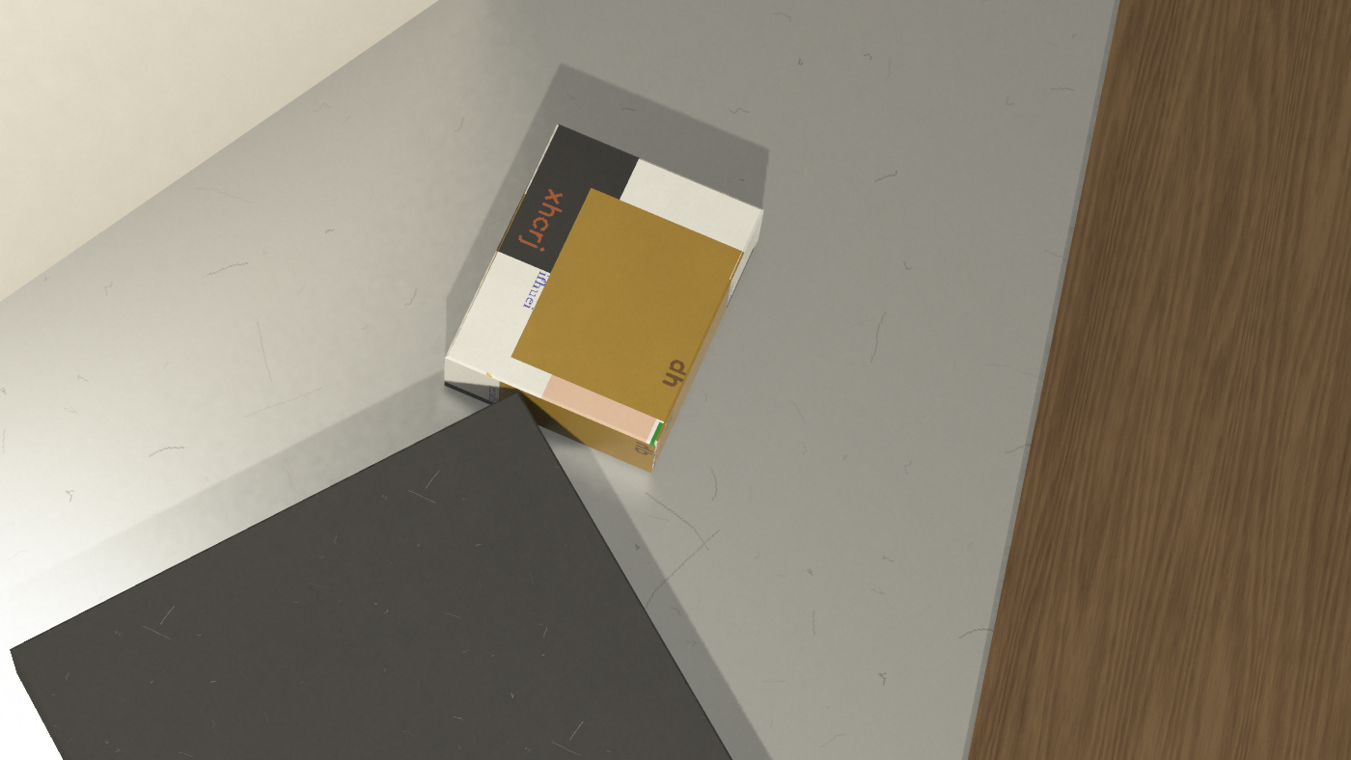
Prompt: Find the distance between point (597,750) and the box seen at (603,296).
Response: Estimated: 0.15 meters.

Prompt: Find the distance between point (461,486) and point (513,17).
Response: Estimated: 0.18 meters.

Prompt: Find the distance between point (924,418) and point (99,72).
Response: Estimated: 0.30 meters.

